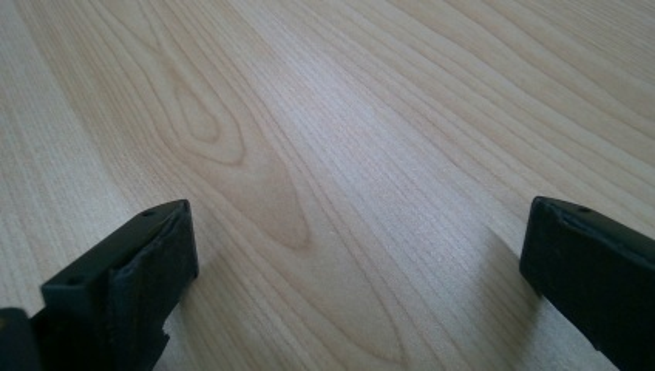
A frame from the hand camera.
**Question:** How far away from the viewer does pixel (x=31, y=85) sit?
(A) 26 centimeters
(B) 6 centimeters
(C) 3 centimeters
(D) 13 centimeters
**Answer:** D

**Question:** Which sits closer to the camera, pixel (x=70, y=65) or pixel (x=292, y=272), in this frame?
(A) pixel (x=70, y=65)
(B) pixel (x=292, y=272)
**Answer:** B

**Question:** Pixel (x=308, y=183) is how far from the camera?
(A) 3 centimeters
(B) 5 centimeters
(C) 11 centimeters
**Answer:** C

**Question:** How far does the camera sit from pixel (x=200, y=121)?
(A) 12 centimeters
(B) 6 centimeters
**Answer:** A

